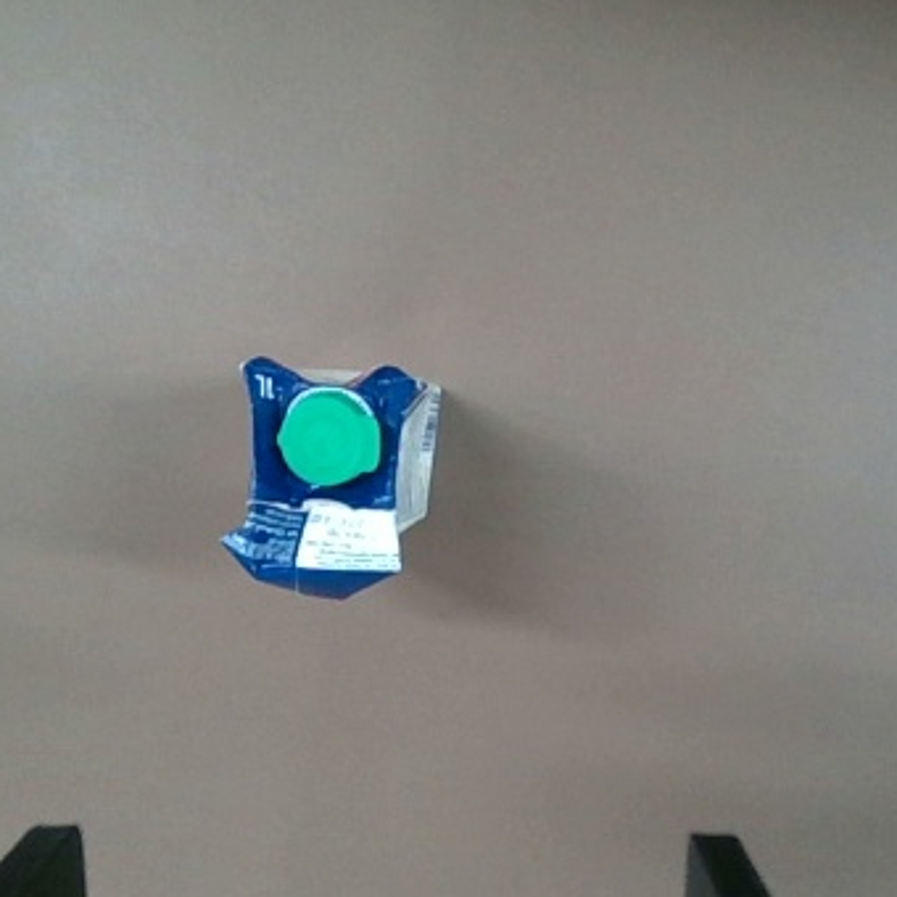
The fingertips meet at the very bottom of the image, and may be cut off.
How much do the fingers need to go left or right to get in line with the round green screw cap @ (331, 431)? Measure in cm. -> 3.2 cm to the left
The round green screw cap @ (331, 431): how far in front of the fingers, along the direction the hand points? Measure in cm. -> approx. 18.8 cm
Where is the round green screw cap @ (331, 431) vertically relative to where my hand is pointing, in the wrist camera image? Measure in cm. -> 5.7 cm up
